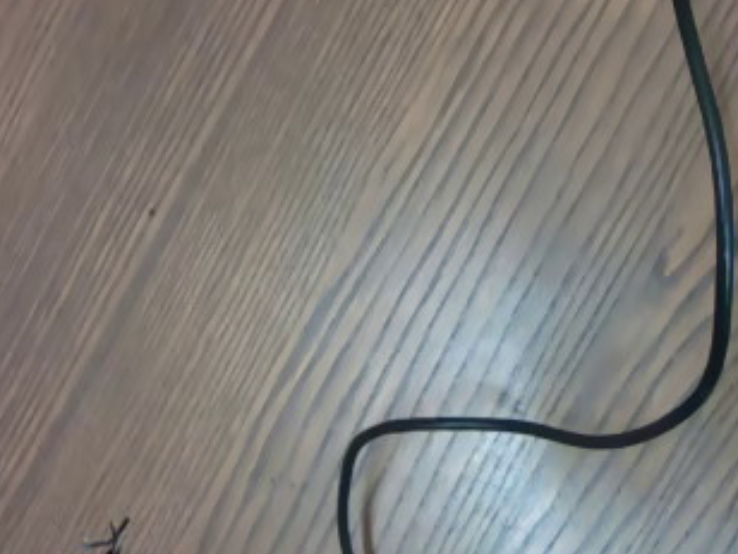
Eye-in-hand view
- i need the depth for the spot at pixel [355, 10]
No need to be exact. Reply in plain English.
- The camera sees the spot at pixel [355, 10] at a depth of 36 cm.
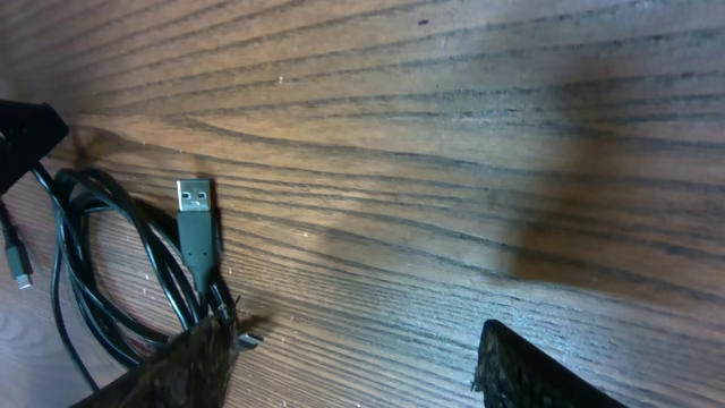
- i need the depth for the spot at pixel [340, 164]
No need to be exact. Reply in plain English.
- The camera sees the spot at pixel [340, 164] at a depth of 12 cm.
